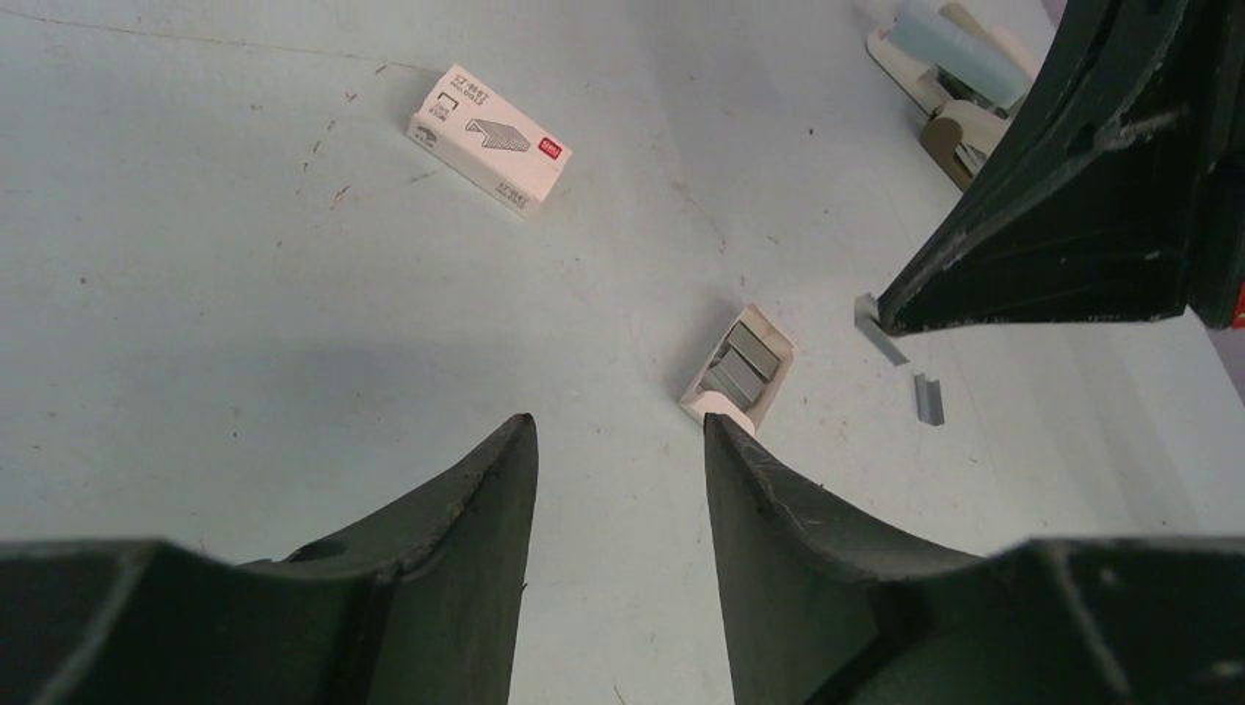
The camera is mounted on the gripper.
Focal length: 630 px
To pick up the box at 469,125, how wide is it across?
3.2cm.

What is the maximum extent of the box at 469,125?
5.4cm.

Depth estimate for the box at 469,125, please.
22.8cm.

